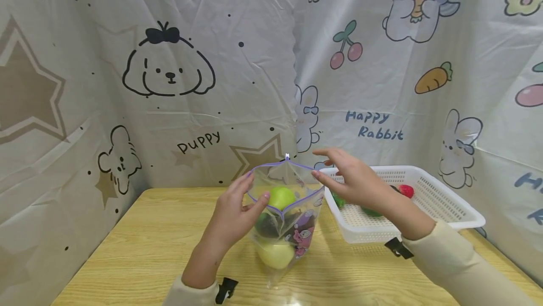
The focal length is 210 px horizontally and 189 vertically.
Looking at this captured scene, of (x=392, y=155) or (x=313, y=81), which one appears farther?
(x=392, y=155)

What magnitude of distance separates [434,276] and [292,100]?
519 mm

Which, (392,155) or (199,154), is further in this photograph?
(392,155)

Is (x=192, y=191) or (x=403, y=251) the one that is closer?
(x=403, y=251)

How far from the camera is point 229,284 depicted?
0.346 m

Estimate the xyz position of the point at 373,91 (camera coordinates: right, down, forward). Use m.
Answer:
(0.309, -0.219, 0.675)

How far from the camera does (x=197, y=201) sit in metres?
0.666

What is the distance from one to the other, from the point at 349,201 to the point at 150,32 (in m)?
0.619

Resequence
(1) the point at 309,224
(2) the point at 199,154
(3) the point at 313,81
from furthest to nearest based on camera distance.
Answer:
(2) the point at 199,154, (3) the point at 313,81, (1) the point at 309,224

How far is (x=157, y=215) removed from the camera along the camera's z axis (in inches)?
24.31

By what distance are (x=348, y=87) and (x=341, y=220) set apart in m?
0.440

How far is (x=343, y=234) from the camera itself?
558 millimetres

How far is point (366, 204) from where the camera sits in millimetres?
326

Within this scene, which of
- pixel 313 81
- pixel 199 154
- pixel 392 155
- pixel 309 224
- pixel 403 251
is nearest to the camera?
pixel 403 251

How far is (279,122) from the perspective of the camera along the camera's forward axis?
64.7 centimetres

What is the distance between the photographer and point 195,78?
1.868 ft

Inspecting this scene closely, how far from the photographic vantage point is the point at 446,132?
617 mm

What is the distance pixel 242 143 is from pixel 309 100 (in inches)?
9.94

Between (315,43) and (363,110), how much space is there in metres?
0.280

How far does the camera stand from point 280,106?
623 mm

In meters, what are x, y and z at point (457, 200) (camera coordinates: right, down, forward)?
(0.470, 0.135, 0.548)

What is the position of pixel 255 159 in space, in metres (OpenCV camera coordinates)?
(-0.086, 0.029, 0.868)

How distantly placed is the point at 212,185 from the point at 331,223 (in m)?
0.422
